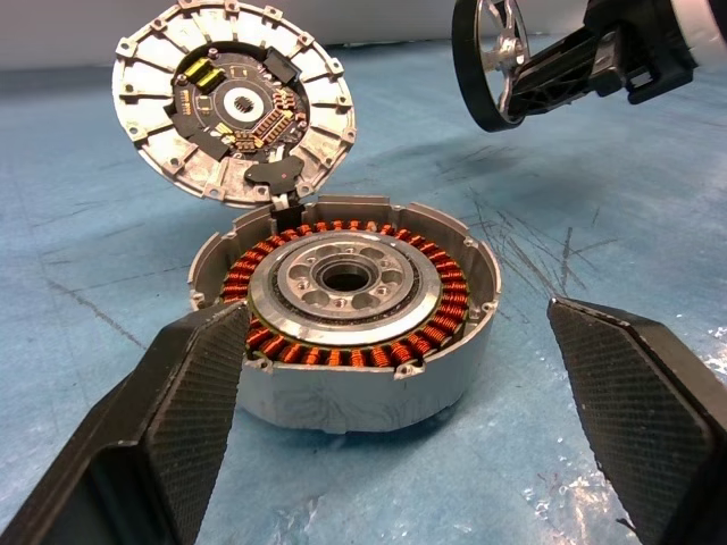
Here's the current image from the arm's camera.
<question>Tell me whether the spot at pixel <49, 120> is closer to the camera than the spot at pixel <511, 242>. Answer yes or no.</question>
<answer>No.</answer>
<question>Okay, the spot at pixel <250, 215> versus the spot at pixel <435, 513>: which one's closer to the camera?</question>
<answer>spot at pixel <435, 513></answer>
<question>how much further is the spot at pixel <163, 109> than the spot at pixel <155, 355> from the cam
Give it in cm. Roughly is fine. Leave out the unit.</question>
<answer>9</answer>
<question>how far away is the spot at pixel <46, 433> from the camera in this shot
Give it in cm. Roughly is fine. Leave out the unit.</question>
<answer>13</answer>
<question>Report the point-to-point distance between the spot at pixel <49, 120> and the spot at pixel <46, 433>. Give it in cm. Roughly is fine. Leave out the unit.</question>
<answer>30</answer>
